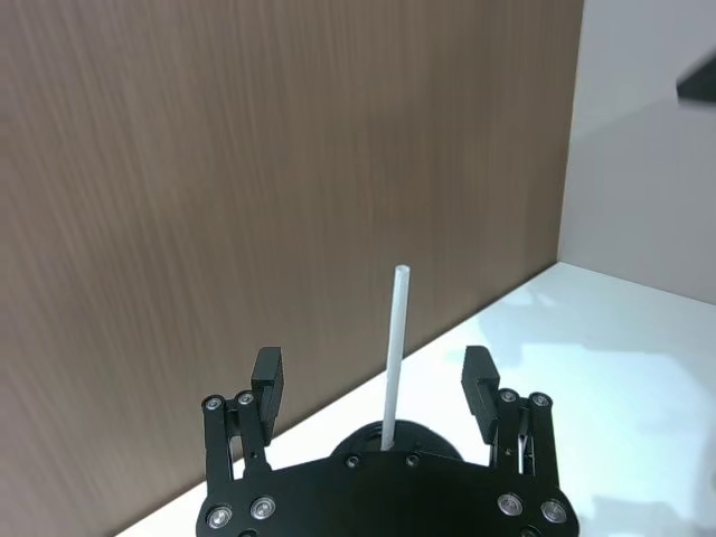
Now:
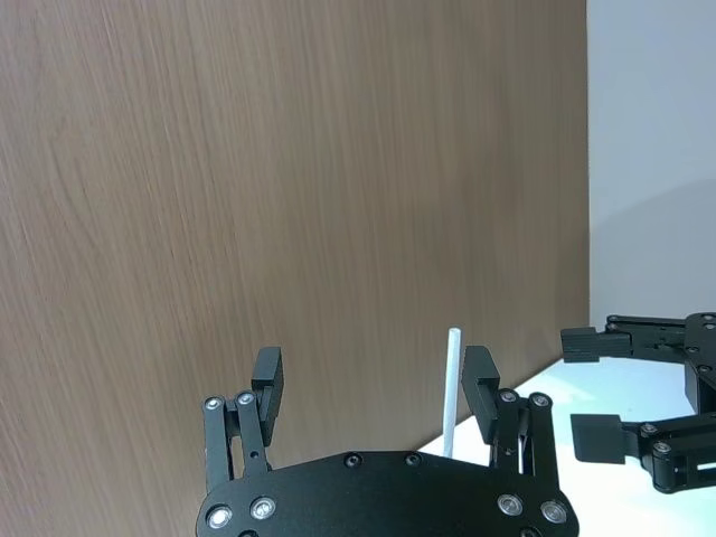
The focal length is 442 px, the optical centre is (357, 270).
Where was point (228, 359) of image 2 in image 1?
[139, 293]
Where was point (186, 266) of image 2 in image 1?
[67, 180]
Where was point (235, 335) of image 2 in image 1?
[145, 265]
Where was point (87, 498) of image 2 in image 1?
out of view
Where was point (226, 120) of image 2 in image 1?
out of view
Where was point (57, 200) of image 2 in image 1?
out of view
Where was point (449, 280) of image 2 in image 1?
[410, 199]
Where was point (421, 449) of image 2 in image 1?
[373, 380]
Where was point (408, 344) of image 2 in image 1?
[361, 271]
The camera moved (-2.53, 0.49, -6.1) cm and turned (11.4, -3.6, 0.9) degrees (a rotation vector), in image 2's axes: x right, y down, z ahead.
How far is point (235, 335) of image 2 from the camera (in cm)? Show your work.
In image 1: (145, 265)
Lens distortion: small
Corrected for the turn = (145, 265) rotated by (-11.4, 3.6, -0.9) degrees = (175, 356)
Shift in x = 175 - 235 = -60 px
Pixels from centre = 175 - 357 = -182 px
Depth = (focal length * move right - pixels from centre * move ahead) / shift = (442 * (-2.53) - (-182) * (-6.1)) / (-60) = (-1118.26 - 1110.2) / (-60) = -2228.46 / (-60) = 37.1 cm
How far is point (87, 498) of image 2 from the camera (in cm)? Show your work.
In image 1: out of view, so can't triangulate
Estimated depth ~ 31.4 cm
